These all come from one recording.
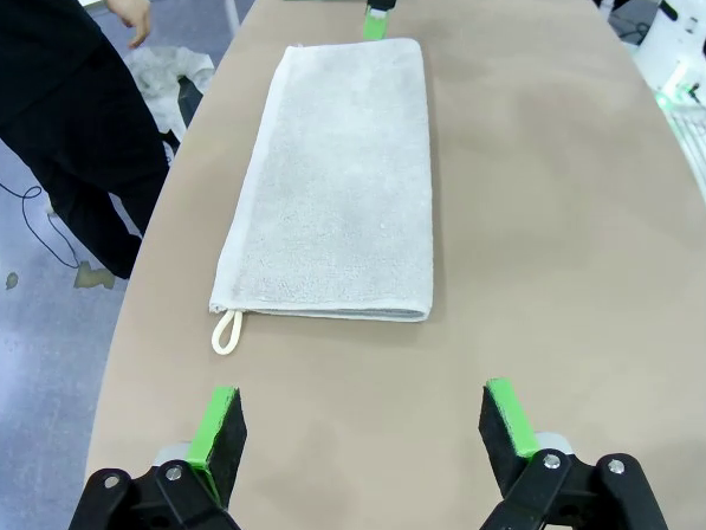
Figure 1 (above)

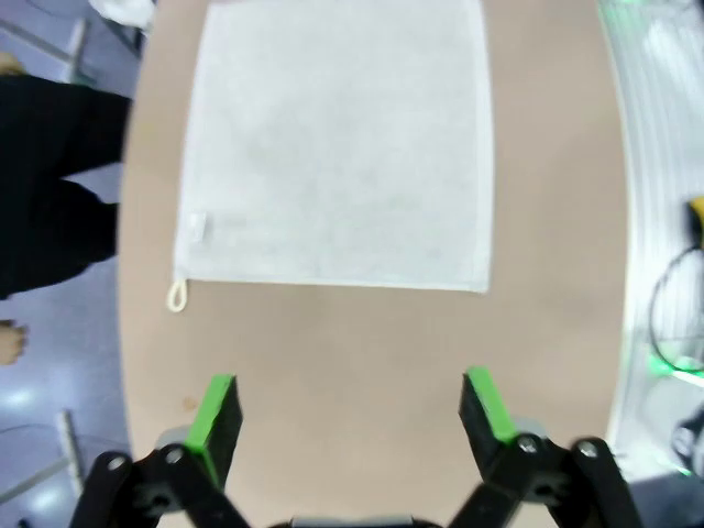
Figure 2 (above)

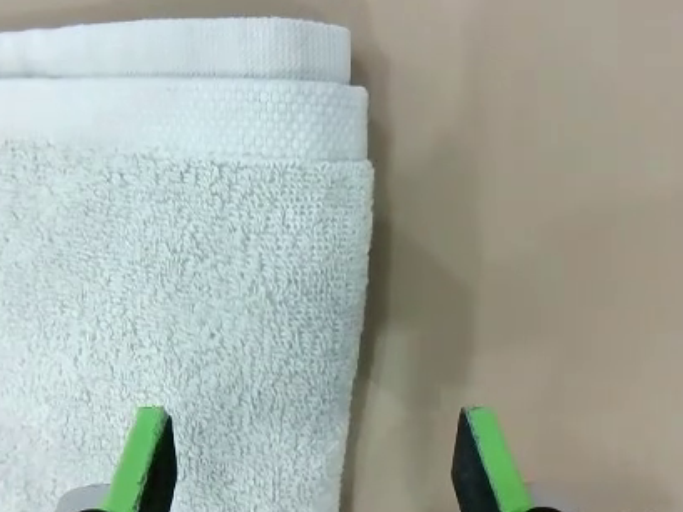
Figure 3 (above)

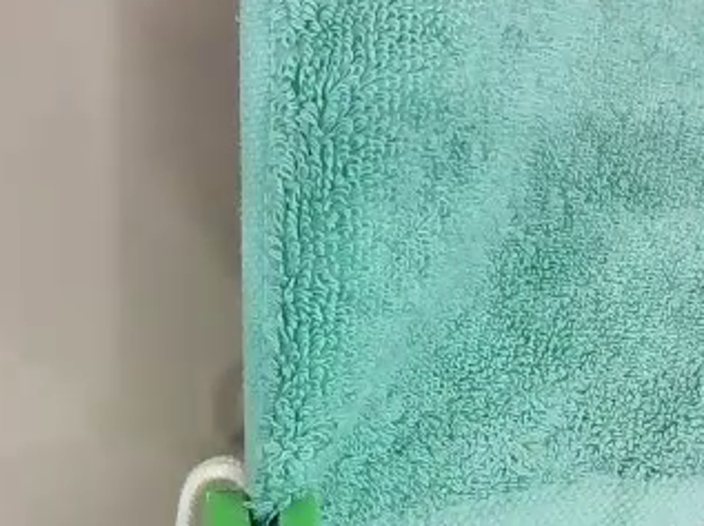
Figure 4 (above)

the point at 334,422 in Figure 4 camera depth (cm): 16.3
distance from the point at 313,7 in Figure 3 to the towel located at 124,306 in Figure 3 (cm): 9.8
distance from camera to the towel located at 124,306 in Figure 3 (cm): 16.4
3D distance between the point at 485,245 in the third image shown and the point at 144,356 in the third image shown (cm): 10.0
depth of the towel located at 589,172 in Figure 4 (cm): 16.4
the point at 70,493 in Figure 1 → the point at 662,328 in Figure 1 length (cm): 153.5
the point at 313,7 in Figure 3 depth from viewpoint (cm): 15.3
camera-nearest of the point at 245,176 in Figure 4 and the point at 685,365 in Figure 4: point at 245,176 in Figure 4
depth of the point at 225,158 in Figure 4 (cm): 16.5
